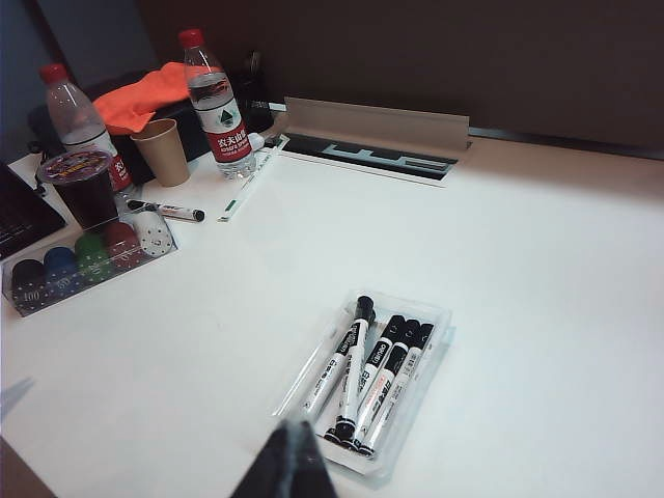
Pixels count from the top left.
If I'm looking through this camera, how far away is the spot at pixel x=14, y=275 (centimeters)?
60 centimeters
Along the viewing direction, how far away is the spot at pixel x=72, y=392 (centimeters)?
48 centimeters
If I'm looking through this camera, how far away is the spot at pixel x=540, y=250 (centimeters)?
53 centimeters
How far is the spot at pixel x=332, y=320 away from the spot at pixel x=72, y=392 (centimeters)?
27 centimeters
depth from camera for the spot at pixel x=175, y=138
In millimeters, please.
773 millimeters
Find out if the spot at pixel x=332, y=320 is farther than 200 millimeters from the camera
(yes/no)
yes
